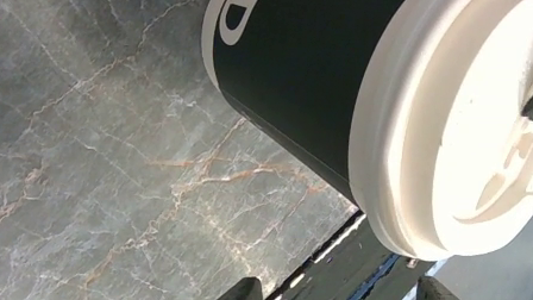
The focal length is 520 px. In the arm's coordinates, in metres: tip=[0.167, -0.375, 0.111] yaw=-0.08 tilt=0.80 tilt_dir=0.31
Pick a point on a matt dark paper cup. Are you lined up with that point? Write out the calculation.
Matt dark paper cup: at (382, 58)
Spot straight below the gripper: (164, 164)
Error right in the image ≈ 0.015 m
Error up in the image ≈ 0.062 m
Image right, in the arm's axes = (cos(yaw), sin(yaw)) = (cos(-0.08), sin(-0.08)) = (0.997, -0.080)
Image up, in the arm's axes = (-sin(yaw), cos(yaw)) = (0.080, 0.997)
Move = error right · image right + error up · image up = 0.015 · (0.997, -0.080) + 0.062 · (0.080, 0.997) = (0.020, 0.061) m
New position = tip + move = (0.167, -0.375) + (0.020, 0.061) = (0.187, -0.314) m
Distance to move = √(0.020² + 0.061²) = 0.064 m
Lined up (within 0.02 m)? 0.064 ≥ 0.02, so no
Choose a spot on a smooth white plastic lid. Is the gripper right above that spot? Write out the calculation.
Smooth white plastic lid: at (456, 162)
Spot straight below the gripper: (164, 164)
Error right in the image ≈ 0.023 m
Error up in the image ≈ 0.039 m
Image right, in the arm's axes = (cos(yaw), sin(yaw)) = (cos(-0.08), sin(-0.08)) = (0.997, -0.080)
Image up, in the arm's axes = (-sin(yaw), cos(yaw)) = (0.080, 0.997)
Move = error right · image right + error up · image up = 0.023 · (0.997, -0.080) + 0.039 · (0.080, 0.997) = (0.026, 0.037) m
New position = tip + move = (0.167, -0.375) + (0.026, 0.037) = (0.193, -0.338) m
Distance to move = √(0.026² + 0.037²) = 0.045 m
Lined up (within 0.02 m)? 0.045 ≥ 0.02, so no
